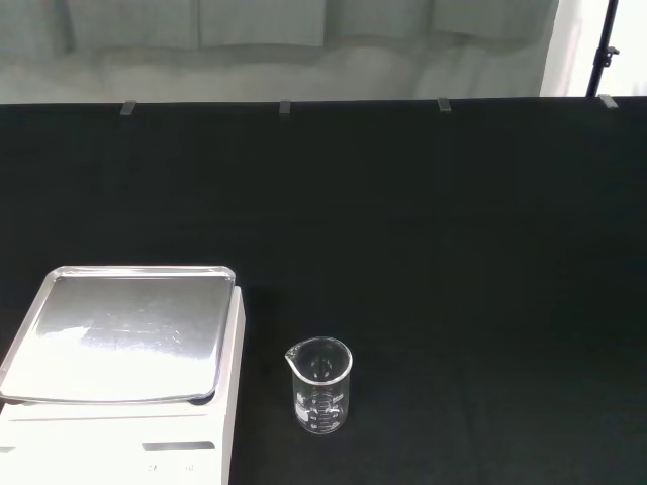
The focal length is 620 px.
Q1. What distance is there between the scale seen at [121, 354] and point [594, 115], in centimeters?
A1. About 82.8 centimetres.

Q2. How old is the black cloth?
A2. Can't tell from the photo.

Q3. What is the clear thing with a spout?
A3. A glass beaker.

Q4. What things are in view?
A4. A white scale with a metal pan, a glass beaker, a black-covered table with clips along its edge, a pale curtain and a dark pole.

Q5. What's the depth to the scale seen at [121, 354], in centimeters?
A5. About 54.1 centimetres.

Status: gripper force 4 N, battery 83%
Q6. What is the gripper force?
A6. 4 N.

